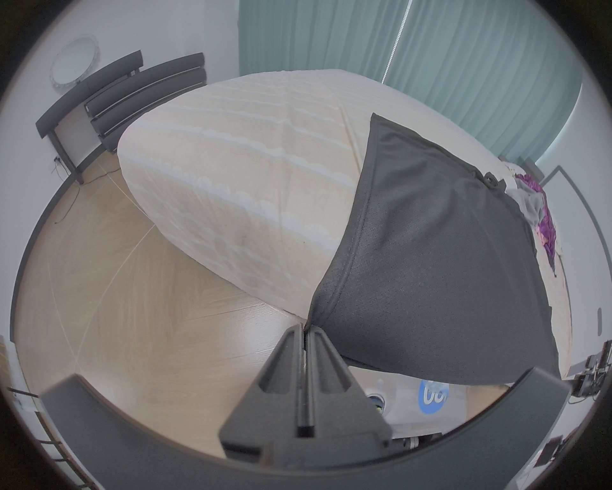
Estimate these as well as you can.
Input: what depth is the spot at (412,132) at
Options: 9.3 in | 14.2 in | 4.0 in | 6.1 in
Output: 9.3 in
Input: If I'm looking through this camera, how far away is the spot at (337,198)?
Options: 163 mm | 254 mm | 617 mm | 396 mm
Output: 163 mm
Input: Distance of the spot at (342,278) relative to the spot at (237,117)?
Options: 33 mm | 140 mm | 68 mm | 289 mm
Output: 289 mm
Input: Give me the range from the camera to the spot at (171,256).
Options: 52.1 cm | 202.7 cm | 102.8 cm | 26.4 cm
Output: 52.1 cm
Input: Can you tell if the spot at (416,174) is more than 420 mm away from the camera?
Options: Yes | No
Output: No
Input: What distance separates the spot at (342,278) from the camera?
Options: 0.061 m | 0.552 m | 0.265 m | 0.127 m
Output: 0.127 m
